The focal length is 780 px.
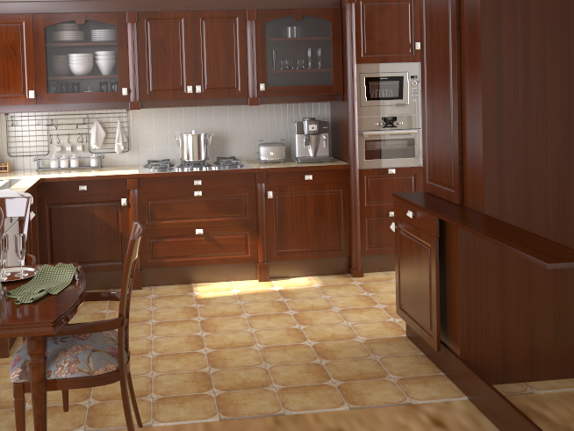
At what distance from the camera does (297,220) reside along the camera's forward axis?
5628 mm

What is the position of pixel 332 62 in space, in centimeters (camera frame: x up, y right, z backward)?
(111, 33, -560)

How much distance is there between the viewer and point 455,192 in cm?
385

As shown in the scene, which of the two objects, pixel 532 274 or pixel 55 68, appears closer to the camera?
pixel 532 274

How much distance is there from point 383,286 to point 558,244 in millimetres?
2553

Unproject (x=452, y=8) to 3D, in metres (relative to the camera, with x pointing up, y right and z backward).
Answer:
(1.00, 0.80, -3.69)

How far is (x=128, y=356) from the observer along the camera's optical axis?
8.86 ft

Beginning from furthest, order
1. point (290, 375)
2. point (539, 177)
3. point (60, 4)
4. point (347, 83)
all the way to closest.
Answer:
point (347, 83), point (60, 4), point (290, 375), point (539, 177)

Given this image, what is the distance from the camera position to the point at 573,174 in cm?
365

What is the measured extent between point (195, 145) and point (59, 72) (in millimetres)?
1092

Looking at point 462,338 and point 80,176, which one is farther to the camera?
point 80,176

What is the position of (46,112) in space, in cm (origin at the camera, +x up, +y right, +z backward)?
(77, -182, -575)

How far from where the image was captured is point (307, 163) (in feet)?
18.6

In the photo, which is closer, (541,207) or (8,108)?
(541,207)

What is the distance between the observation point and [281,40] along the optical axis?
5514mm

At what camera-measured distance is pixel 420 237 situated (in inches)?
153

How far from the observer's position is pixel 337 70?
562 cm

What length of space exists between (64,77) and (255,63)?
1.36 m

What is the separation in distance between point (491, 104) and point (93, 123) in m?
3.31

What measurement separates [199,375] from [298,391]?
52 cm

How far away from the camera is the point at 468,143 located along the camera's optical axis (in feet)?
12.1

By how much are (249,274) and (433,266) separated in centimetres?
214

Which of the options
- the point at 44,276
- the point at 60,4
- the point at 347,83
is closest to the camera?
the point at 44,276
